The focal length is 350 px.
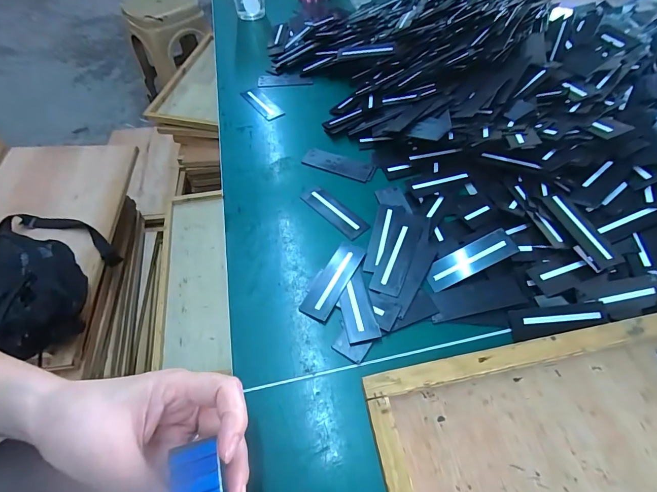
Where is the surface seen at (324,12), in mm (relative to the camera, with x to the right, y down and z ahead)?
(-8, -472, 706)

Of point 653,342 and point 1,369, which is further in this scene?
point 653,342

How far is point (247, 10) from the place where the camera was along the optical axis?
0.724m

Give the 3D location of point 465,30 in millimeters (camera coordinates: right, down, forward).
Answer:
(201, -318, 513)

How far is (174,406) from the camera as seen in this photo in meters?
0.222

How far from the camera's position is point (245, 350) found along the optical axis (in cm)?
32.3

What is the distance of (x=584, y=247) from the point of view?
34.1 centimetres

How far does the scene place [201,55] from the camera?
115.4cm

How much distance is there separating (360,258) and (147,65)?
1.910 meters

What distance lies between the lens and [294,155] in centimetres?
47.8

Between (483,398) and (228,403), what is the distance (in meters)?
0.207

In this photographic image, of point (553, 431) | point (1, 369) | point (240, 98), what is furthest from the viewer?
point (240, 98)

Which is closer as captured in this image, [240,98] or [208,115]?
[240,98]

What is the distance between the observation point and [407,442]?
27.1 cm

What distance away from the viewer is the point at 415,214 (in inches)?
15.88

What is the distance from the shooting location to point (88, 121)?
5.739 feet

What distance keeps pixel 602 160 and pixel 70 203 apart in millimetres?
1008

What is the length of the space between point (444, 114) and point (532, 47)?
15.5cm

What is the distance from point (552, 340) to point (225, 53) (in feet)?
2.472

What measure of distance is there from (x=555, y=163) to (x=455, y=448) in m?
0.315

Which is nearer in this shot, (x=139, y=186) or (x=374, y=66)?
(x=374, y=66)

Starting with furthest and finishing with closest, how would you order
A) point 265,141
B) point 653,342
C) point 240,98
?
point 240,98 > point 265,141 > point 653,342

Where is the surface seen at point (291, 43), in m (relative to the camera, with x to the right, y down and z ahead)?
(-0.066, -0.363, 0.628)
